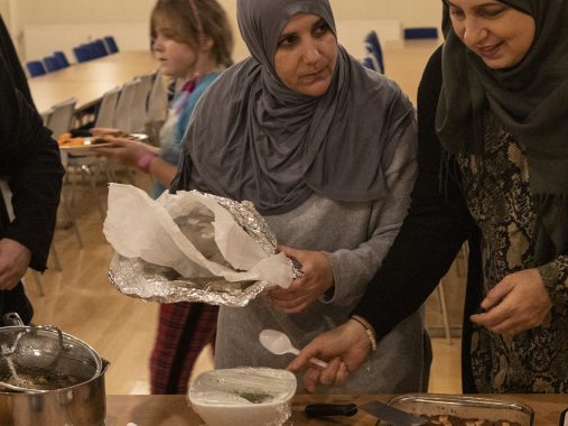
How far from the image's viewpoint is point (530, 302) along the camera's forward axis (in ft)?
5.24

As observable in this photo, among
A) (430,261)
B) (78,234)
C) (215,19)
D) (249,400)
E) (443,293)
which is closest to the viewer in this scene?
(249,400)

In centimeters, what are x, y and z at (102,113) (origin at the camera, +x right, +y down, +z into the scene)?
(-98, -54, 597)

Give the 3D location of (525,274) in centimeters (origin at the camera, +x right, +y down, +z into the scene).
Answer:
(36, 9, 162)

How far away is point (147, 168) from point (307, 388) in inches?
41.6

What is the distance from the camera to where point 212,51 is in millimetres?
3050

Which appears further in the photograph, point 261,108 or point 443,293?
point 443,293

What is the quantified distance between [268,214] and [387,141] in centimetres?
23

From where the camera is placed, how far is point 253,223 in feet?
5.22

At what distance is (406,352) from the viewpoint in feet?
6.04

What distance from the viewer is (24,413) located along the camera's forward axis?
1324 mm

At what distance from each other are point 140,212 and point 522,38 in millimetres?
595

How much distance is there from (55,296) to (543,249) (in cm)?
347

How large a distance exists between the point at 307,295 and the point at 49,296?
131 inches

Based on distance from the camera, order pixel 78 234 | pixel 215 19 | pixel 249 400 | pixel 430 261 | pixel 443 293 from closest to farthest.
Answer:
pixel 249 400 → pixel 430 261 → pixel 215 19 → pixel 443 293 → pixel 78 234

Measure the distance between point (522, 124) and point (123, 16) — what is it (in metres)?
11.7

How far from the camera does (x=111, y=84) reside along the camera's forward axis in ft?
24.1

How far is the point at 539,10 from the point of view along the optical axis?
5.02 ft

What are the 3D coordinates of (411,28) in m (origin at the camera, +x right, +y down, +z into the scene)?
(1.35, -1.95, 11.52)

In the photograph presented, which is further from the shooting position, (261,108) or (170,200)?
(261,108)

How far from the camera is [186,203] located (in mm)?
1574

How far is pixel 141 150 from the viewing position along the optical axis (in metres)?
2.67
